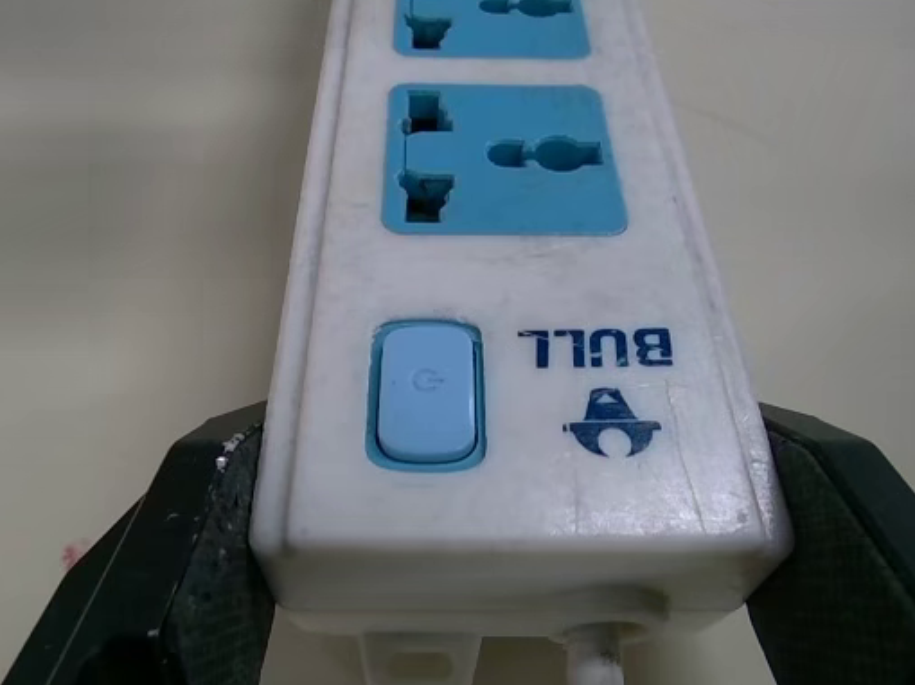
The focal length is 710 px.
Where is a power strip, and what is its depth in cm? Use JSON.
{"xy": [518, 446], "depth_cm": 7.7}
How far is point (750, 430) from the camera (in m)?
0.078
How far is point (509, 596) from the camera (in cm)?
7.7
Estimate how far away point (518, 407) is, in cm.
7.9
